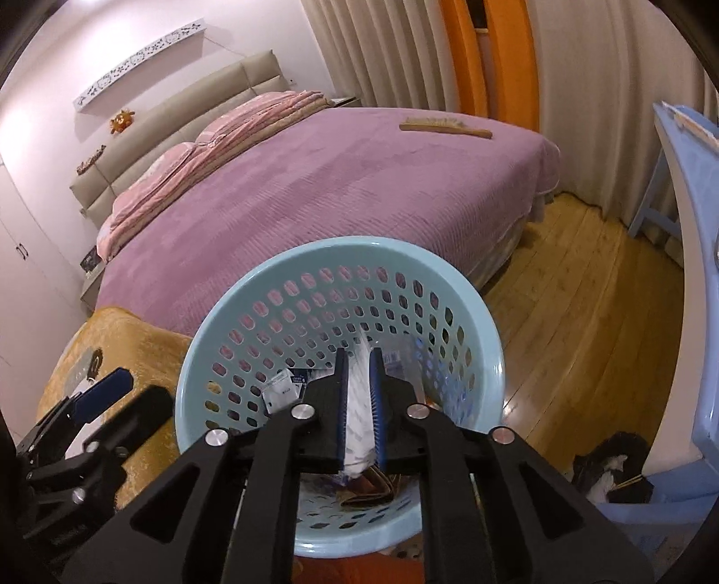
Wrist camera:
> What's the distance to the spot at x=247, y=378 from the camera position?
Close to 275 mm.
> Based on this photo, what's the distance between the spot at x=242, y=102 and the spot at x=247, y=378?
Close to 2154 mm.
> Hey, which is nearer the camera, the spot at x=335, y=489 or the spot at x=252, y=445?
The spot at x=252, y=445.
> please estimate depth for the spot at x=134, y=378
Its depth is about 191 mm.
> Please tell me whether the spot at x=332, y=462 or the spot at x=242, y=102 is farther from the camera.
The spot at x=242, y=102.
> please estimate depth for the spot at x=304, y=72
Approximately 1829 mm.
